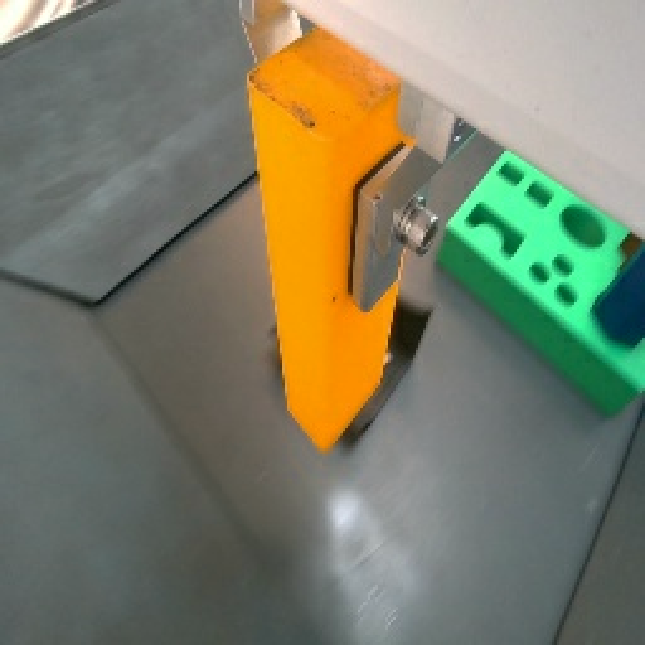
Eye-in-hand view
If I'm looking through this camera, how far away is the spot at [464, 280]? [cm]
Answer: It's 47.7cm away.
I'm checking: the spot at [515, 182] further than 20cm from the camera? Reply YES or NO.
Answer: YES
Of the spot at [119, 187] and the spot at [626, 275], which has the smaller depth?
Answer: The spot at [626, 275] is closer to the camera.
How far does the spot at [228, 275] lie from the point of view of this shot? [cm]
Answer: It's roughly 47.3cm from the lens.
distance camera the spot at [107, 492]
[cm]
Answer: Roughly 29.7cm.
I want to know how far the spot at [296, 487] is from the camera. [cm]
Answer: 37.4cm, roughly.
Give the 3D distance separating the spot at [228, 275] and the spot at [119, 187]. [cm]
Answer: Around 14.5cm, point to point.
The spot at [464, 280] to the spot at [296, 487], how far? [cm]
Answer: 27.4cm or so.
